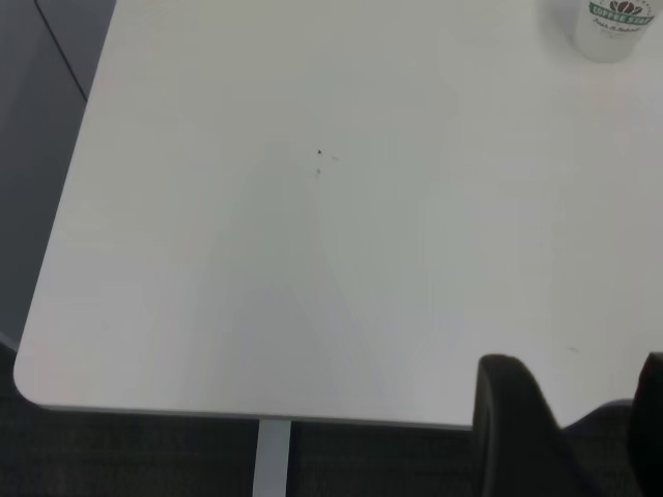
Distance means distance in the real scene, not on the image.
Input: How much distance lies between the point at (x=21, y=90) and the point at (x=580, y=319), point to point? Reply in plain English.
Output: It comes to 84.3 centimetres.
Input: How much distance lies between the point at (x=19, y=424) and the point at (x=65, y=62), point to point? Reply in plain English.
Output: It comes to 74.4 centimetres.
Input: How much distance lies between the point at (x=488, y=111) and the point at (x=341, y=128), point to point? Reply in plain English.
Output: It comes to 13.7 centimetres.
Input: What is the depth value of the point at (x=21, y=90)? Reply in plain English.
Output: Maybe 94.1 centimetres.
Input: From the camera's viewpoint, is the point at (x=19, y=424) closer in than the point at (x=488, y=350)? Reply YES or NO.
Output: NO
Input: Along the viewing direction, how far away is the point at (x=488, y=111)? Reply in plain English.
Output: Somewhere near 58.7 centimetres.
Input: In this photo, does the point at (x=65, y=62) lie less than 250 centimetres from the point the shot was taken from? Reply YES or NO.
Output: YES
